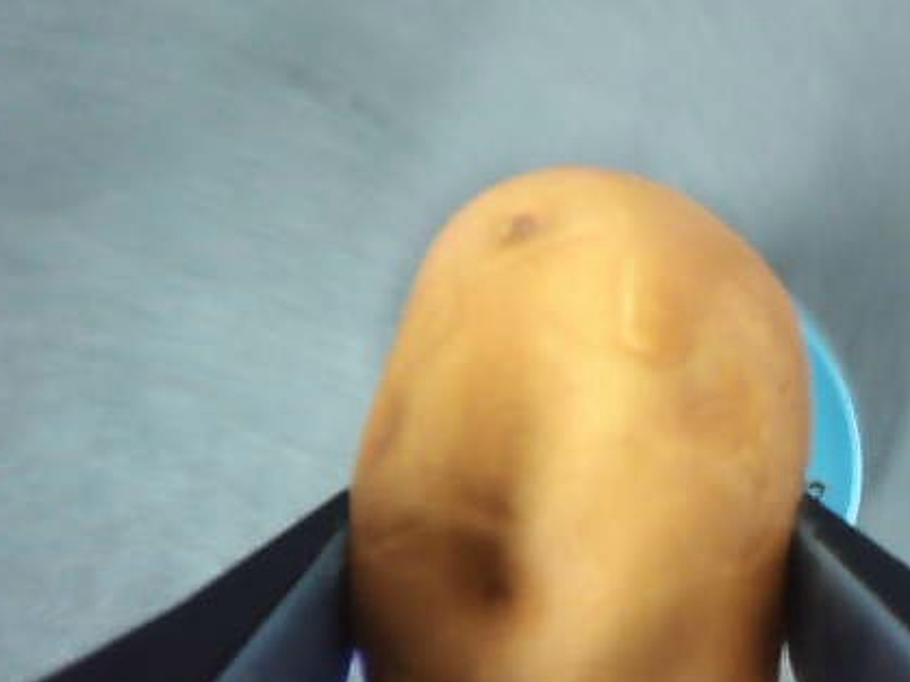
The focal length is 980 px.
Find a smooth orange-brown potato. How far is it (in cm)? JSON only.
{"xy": [587, 483], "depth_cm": 9.6}
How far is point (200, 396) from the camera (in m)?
0.321
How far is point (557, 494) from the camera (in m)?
0.095
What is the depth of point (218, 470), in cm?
31.7
